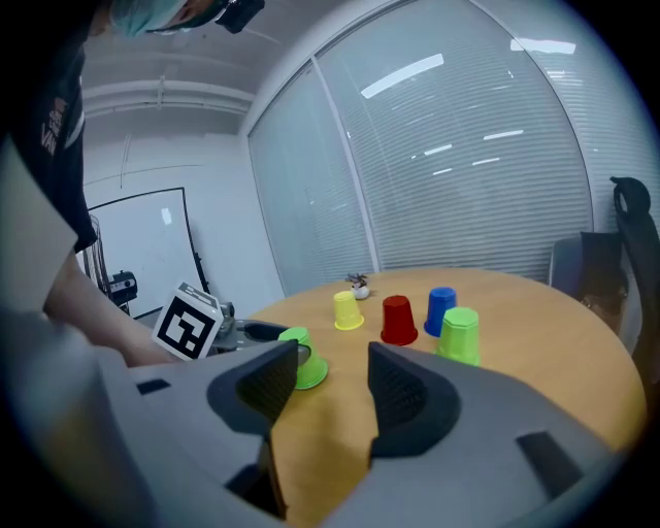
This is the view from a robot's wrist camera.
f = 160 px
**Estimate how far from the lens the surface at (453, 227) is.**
56.0 cm.

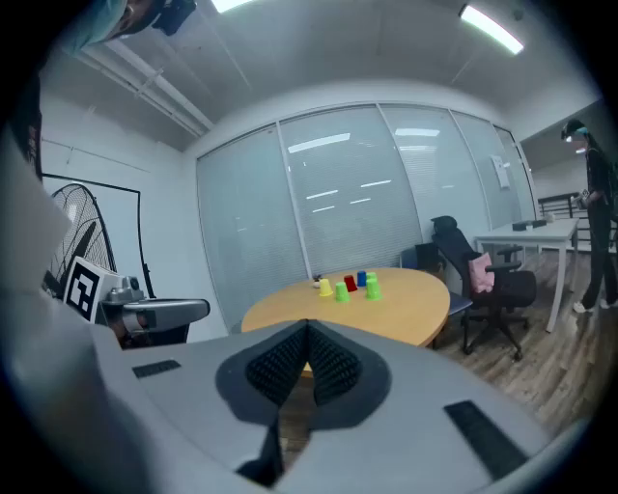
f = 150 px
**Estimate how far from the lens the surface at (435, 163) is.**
110.3 cm.

